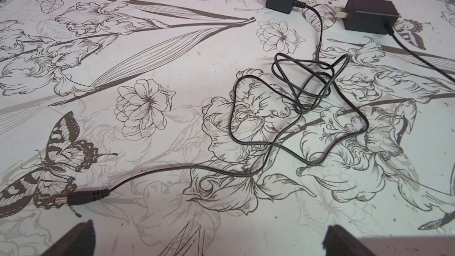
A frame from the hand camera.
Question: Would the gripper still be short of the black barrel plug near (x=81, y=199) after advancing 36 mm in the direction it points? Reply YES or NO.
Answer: YES

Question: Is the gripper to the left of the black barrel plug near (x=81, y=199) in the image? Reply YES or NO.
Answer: NO

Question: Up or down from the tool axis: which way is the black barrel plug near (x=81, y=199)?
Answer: down

